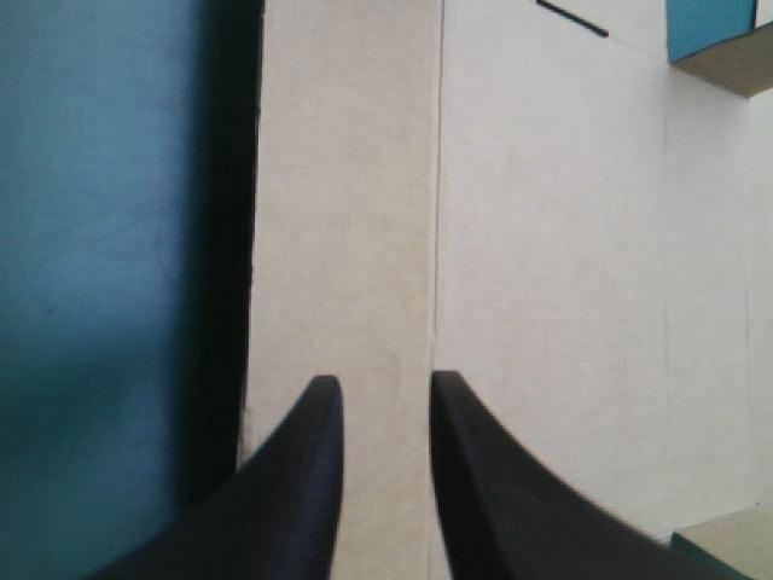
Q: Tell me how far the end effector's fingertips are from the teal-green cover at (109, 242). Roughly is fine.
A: 0.11 m.
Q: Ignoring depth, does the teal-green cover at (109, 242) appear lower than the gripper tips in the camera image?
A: No.
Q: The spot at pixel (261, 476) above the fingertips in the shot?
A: No.
